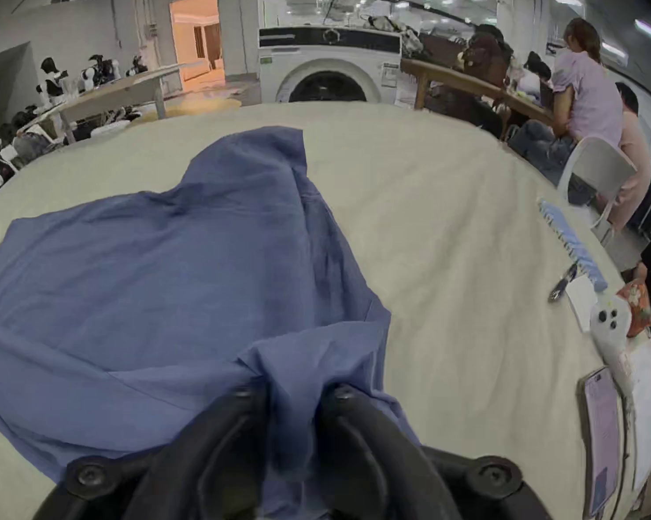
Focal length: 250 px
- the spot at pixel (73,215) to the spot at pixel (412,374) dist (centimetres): 45.4
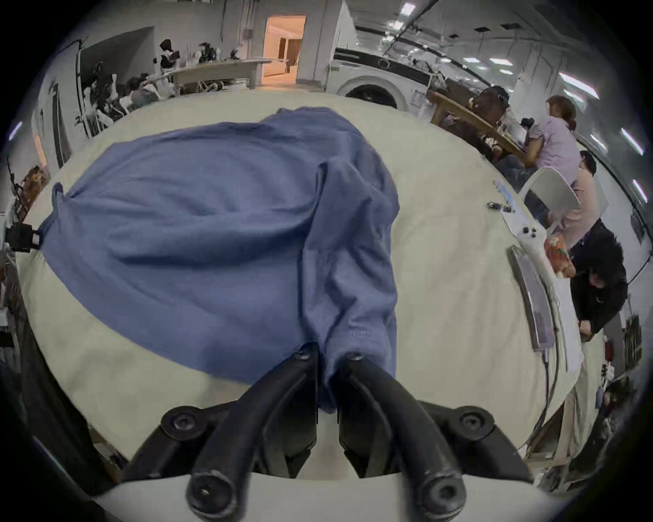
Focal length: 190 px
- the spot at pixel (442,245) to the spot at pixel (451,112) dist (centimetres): 139.6
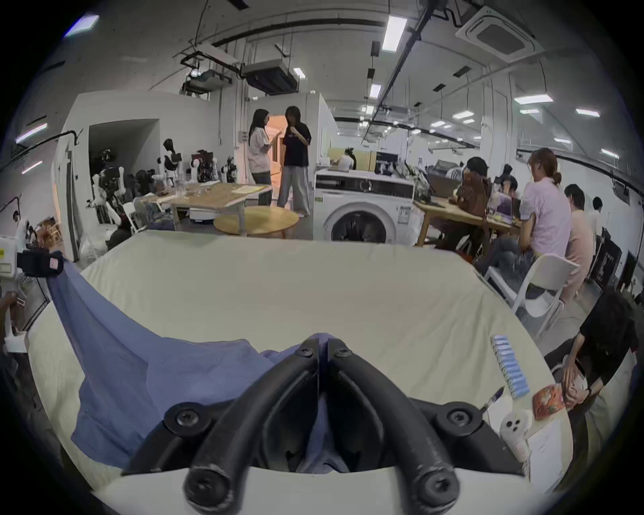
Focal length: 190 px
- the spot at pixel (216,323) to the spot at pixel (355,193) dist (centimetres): 92.7
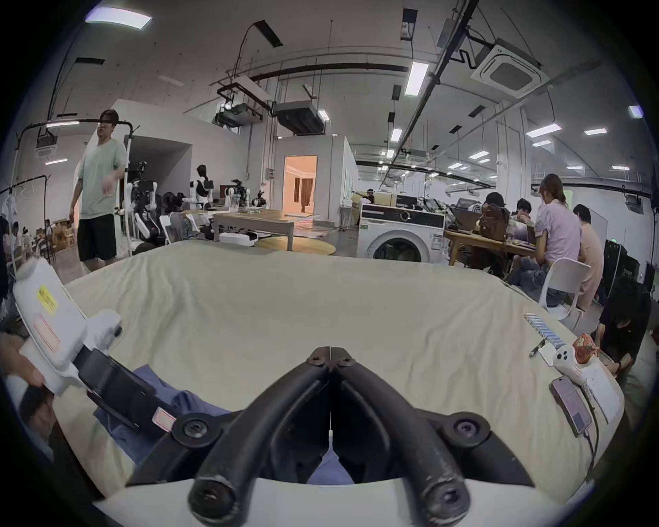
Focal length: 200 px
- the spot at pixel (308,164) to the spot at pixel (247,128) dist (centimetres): 240.9
